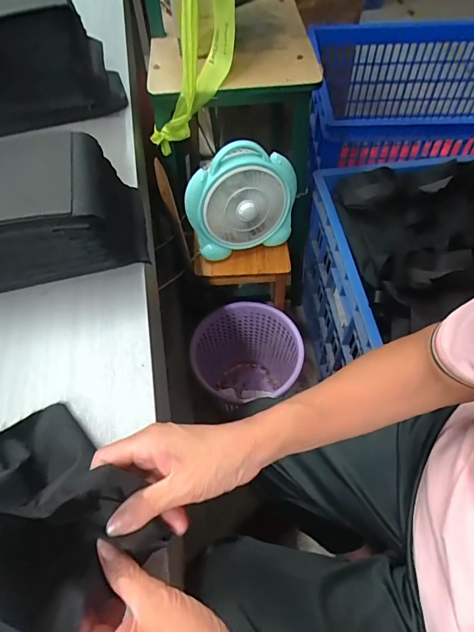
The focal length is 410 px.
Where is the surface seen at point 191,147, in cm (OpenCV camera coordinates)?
(-15.7, -57.5, 139.2)

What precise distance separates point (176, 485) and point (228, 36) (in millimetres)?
779

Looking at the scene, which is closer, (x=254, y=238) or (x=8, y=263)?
(x=8, y=263)

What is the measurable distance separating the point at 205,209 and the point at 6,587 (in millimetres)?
719

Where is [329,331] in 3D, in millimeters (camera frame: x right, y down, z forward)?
(250, 42, 1098)

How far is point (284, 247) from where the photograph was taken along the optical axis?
95.6cm

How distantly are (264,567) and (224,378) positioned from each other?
816 mm

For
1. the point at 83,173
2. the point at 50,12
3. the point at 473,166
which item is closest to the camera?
the point at 83,173

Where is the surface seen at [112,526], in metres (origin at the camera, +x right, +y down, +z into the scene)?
(-0.090, 0.153, 0.297)

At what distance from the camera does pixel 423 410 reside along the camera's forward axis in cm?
39.5

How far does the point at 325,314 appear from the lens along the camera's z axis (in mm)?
1123

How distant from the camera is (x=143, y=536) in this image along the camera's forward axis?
0.991 ft

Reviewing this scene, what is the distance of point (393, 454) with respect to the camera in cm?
49.9

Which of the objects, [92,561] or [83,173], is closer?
[92,561]

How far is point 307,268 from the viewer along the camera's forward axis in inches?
49.25

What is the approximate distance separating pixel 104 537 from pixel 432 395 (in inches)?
12.06

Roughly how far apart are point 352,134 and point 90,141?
33.53 inches

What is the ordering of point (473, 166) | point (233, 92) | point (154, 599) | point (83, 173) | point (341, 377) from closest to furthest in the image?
point (154, 599)
point (341, 377)
point (83, 173)
point (233, 92)
point (473, 166)

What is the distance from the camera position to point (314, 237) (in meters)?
1.132

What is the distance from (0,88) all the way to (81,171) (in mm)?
283

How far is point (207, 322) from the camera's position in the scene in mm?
1039

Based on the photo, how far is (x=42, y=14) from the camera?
1.842ft
